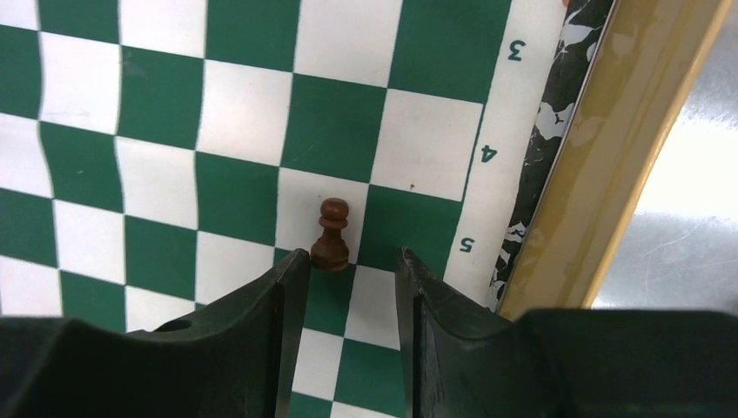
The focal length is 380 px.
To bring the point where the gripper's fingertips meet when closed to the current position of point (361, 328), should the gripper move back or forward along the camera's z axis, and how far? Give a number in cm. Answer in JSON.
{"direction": "forward", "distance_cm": 2.1}

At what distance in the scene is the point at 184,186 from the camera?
0.164 m

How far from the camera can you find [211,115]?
0.154m

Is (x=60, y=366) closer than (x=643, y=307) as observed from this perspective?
Yes

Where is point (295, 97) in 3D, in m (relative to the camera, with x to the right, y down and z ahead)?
(-0.029, -0.045, 0.147)

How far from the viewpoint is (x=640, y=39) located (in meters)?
0.102

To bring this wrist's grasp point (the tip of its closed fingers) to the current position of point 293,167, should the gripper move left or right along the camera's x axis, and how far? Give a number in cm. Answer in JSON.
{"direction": "left", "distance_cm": 2.3}

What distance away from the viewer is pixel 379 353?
6.78 inches

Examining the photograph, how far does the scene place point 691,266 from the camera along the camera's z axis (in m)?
0.140

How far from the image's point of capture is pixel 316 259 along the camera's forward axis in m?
0.153

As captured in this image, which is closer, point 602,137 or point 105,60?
point 602,137

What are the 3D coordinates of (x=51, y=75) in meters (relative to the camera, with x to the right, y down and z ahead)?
(-0.136, -0.059, 0.159)

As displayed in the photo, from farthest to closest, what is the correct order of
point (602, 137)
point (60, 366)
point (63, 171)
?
1. point (63, 171)
2. point (602, 137)
3. point (60, 366)

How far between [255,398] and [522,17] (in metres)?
0.140

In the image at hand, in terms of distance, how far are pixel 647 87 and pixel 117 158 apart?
194mm

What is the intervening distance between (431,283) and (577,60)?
9.5 centimetres

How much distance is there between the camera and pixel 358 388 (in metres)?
0.179

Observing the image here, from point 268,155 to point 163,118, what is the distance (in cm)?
4.8

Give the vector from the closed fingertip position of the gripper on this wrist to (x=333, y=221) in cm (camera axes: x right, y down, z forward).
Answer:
(-0.7, -1.4, 0.3)

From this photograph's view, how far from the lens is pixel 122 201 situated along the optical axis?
17.1 cm

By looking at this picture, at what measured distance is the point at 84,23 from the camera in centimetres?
15.1

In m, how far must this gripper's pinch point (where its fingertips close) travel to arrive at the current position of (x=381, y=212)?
0.022

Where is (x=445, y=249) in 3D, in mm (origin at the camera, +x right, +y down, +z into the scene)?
(31, 15, 154)

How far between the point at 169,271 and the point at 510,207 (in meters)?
0.155

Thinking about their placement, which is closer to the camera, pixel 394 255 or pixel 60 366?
pixel 60 366

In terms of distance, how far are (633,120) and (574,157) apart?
0.032 metres

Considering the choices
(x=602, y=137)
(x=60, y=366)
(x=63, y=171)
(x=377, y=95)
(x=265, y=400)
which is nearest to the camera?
(x=60, y=366)
